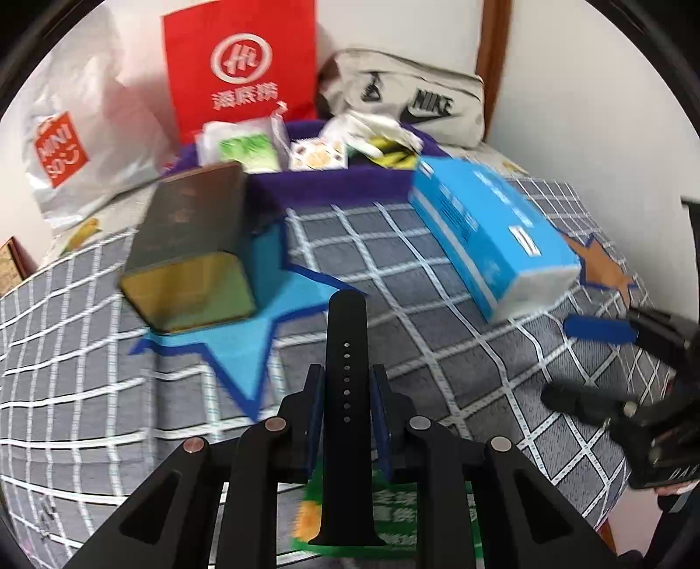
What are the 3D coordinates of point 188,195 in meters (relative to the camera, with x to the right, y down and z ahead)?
(-0.107, -0.074, 0.150)

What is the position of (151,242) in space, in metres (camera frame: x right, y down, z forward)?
(-0.111, -0.036, 0.122)

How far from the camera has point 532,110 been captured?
41.0 centimetres

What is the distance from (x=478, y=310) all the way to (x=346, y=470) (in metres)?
0.147

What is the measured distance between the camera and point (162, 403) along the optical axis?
4.92 inches

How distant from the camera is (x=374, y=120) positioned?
0.876 ft

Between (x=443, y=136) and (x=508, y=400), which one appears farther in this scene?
(x=443, y=136)

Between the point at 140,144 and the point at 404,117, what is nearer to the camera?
the point at 140,144

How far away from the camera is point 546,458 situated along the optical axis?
4.49 inches

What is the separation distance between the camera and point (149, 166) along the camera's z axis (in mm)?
273

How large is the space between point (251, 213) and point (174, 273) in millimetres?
106

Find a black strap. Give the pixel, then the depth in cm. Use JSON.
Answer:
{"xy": [346, 350], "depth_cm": 12.8}

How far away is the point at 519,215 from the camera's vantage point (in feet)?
0.540

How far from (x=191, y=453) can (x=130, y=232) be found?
24.6 centimetres

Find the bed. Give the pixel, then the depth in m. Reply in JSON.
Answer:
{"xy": [438, 333], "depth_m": 0.166}

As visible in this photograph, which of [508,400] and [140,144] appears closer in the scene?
[508,400]

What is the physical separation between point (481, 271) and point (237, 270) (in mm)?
156

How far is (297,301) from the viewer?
177 mm

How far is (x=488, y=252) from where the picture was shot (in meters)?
0.157
